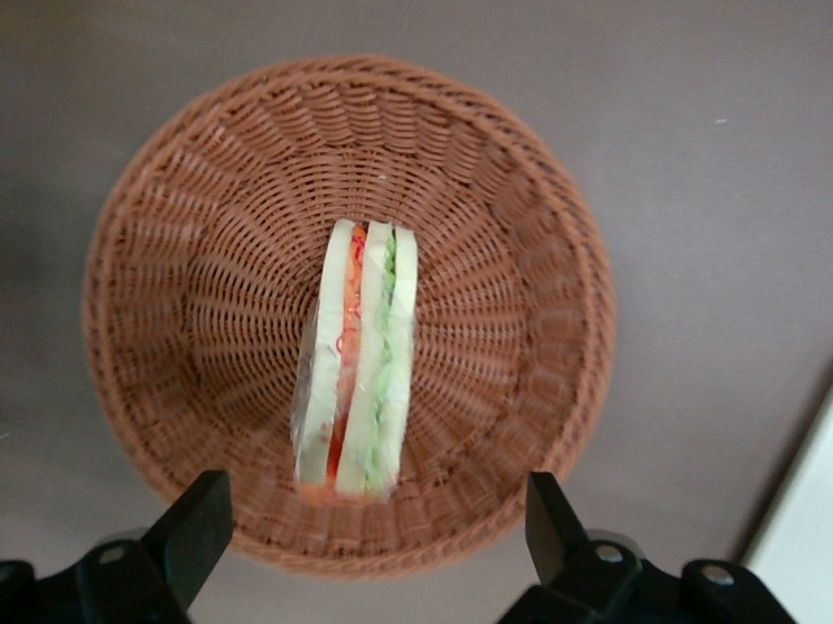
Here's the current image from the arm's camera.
Laterally, the round brown wicker basket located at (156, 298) lies away from the gripper tips by 0.15 m to the left.
The sandwich lies roughly 0.08 m from the fingertips.
Along the tool axis, the round brown wicker basket sits beyond the tool tip by 0.15 m.
Relative to where the jaws point in the wrist view, the round brown wicker basket is 0.04 m up.
